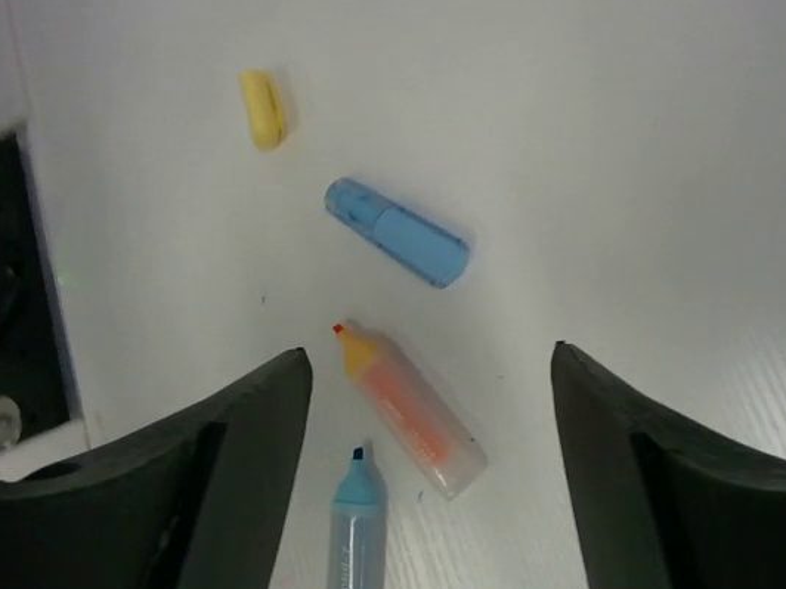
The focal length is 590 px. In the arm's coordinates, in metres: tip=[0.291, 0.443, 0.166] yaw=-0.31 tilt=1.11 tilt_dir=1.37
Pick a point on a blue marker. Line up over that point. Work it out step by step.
Blue marker: at (352, 545)
Spot straight below the gripper: (504, 385)
Offset right in the picture ≈ -0.074 m
Offset up in the picture ≈ -0.074 m
Picture right, in the arm's axes = (cos(yaw), sin(yaw)) = (cos(-0.31), sin(-0.31)) = (0.952, -0.305)
Picture up, in the arm's axes = (-sin(yaw), cos(yaw)) = (0.305, 0.952)
Move = offset right × picture right + offset up × picture up = -0.074 × (0.952, -0.305) + (-0.074) × (0.305, 0.952) = (-0.093, -0.048) m
Target = tip + move = (0.291, 0.443) + (-0.093, -0.048) = (0.198, 0.395) m
Distance to move = √((-0.093)² + (-0.048)²) = 0.105 m
Lined up before the move (within 0.02 m)? 0.105 ≥ 0.02, so no
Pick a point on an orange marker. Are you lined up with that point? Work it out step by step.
Orange marker: at (411, 412)
Spot straight below the gripper: (504, 385)
Offset right in the picture ≈ -0.044 m
Offset up in the picture ≈ -0.013 m
Picture right, in the arm's axes = (cos(yaw), sin(yaw)) = (cos(-0.31), sin(-0.31)) = (0.952, -0.305)
Picture up, in the arm's axes = (-sin(yaw), cos(yaw)) = (0.305, 0.952)
Move = offset right × picture right + offset up × picture up = -0.044 × (0.952, -0.305) + (-0.013) × (0.305, 0.952) = (-0.046, 0.001) m
Target = tip + move = (0.291, 0.443) + (-0.046, 0.001) = (0.245, 0.444) m
Distance to move = √((-0.046)² + 0.001²) = 0.046 m
Lined up (within 0.02 m)? 0.046 ≥ 0.02, so no
